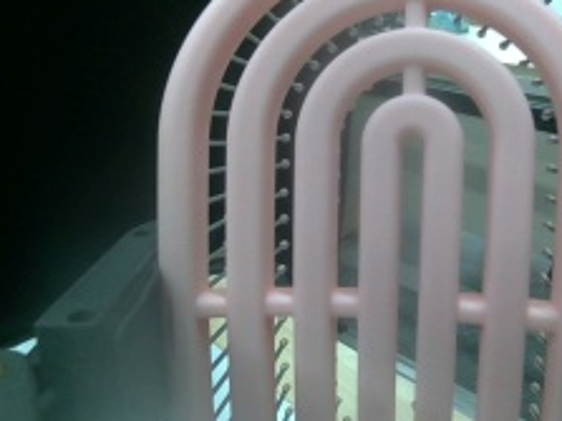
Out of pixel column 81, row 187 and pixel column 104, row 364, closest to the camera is pixel column 104, row 364.
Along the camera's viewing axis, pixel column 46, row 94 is 1186 millimeters out.
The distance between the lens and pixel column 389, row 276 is 74 millimeters.
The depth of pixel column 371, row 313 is 75 millimeters.
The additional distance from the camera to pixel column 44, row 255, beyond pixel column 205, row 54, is 1143 millimeters.
